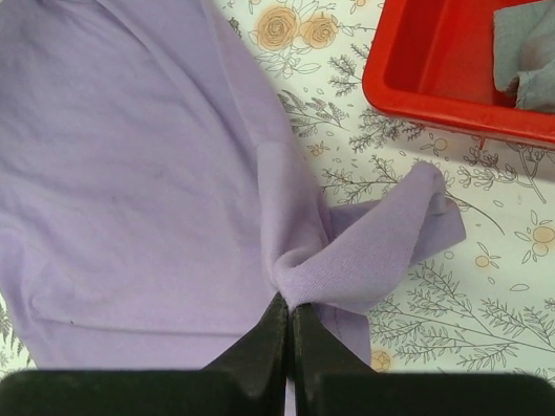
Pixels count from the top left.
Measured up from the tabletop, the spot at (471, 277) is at 0.0 centimetres.
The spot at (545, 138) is 7.6 centimetres above the tabletop.
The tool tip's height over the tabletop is 17.7 centimetres.
